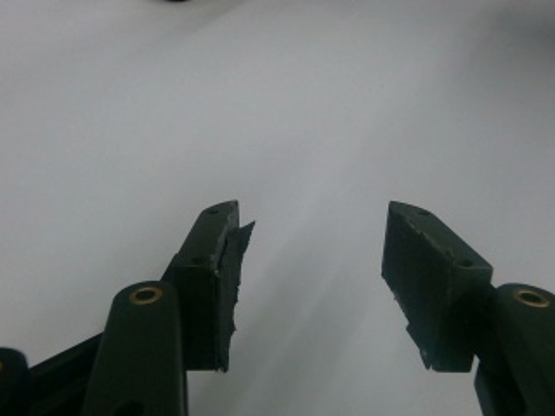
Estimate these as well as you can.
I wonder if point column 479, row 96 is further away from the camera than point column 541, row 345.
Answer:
yes
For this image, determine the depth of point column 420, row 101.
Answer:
9.7 inches
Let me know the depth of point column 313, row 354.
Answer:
6.1 inches
